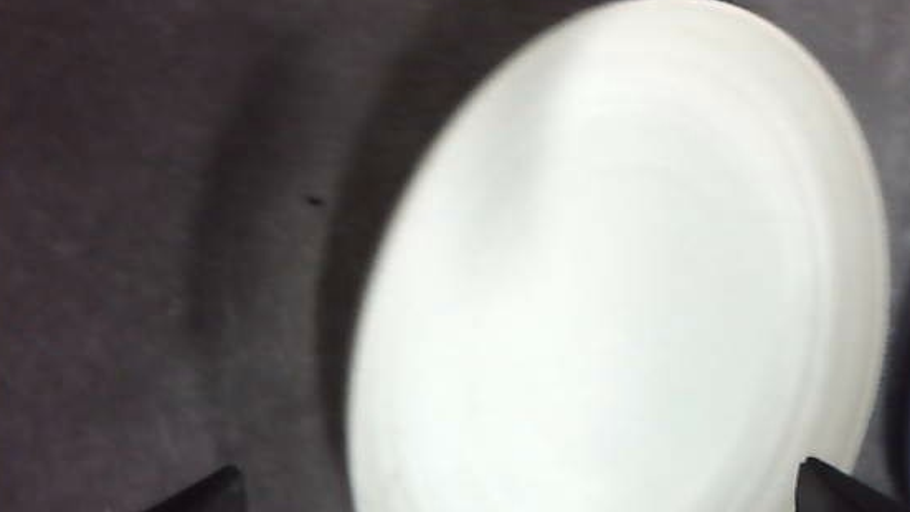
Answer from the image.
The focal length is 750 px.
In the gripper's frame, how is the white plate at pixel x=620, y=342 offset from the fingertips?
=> Right 2.9 centimeters, down 2.3 centimeters and forward 11.0 centimeters
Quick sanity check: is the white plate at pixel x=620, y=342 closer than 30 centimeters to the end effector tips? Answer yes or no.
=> Yes
